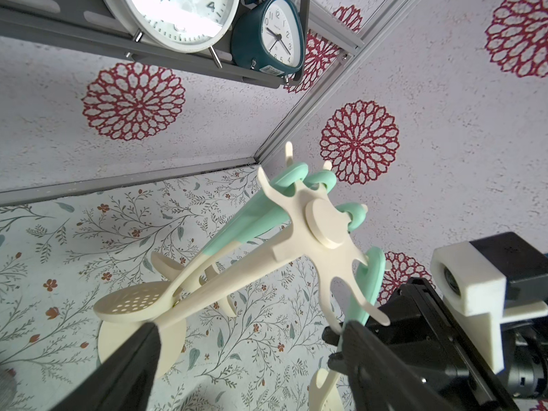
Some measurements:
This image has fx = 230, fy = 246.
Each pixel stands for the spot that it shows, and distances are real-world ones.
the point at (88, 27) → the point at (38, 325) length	38 cm.
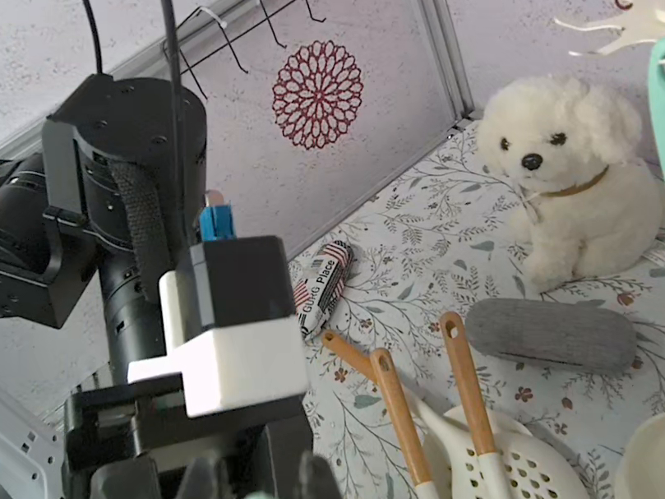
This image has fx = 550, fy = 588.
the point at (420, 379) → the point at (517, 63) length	49 cm.
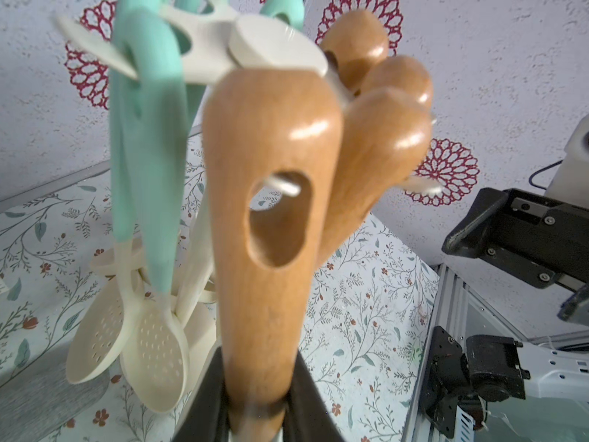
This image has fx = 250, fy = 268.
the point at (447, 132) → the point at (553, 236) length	46 cm.
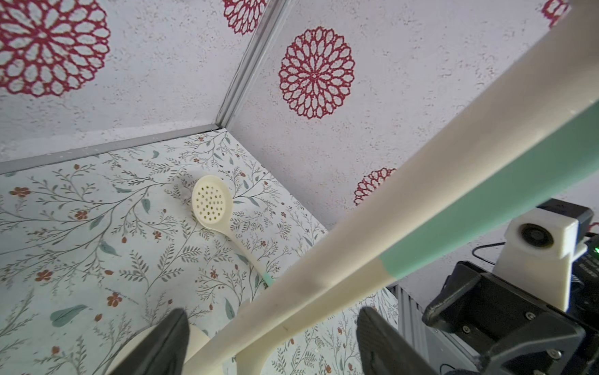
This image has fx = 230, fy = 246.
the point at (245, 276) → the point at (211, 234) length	10 cm.
